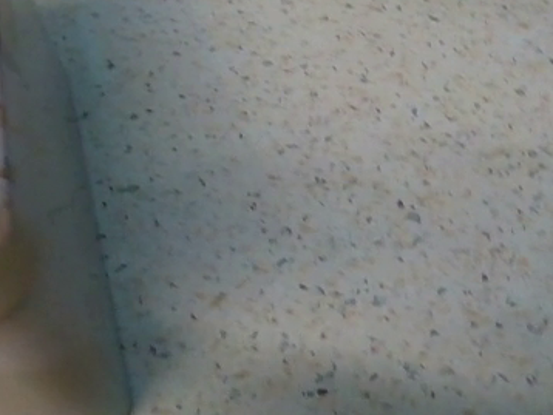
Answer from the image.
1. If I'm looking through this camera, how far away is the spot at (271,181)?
about 22.0 cm
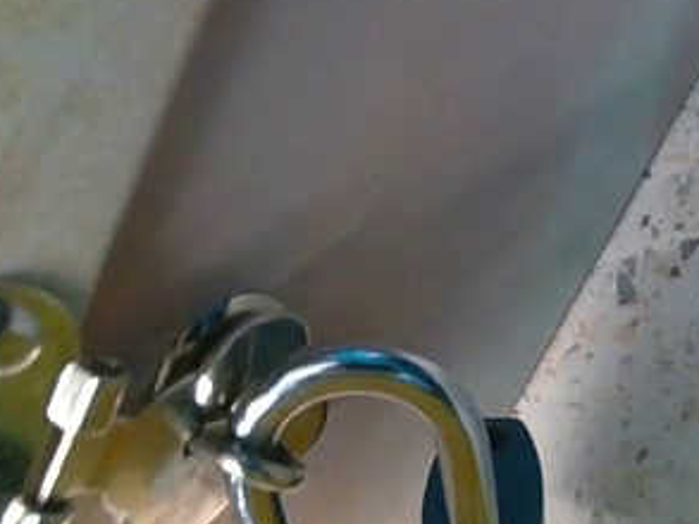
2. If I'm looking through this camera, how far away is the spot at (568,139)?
about 9.4 cm
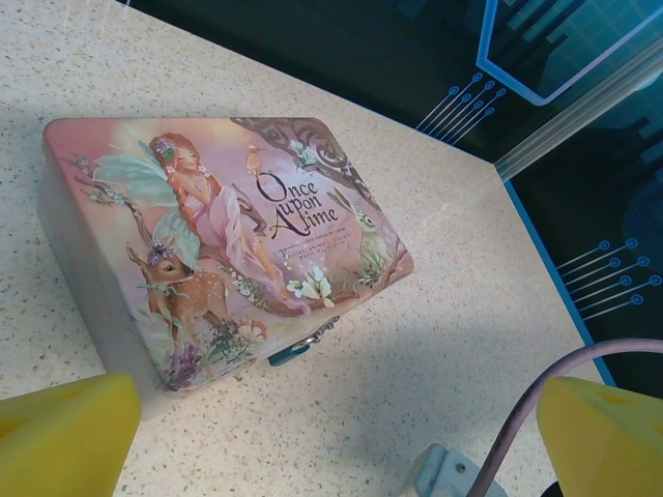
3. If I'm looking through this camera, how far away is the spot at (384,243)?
about 35.7 cm
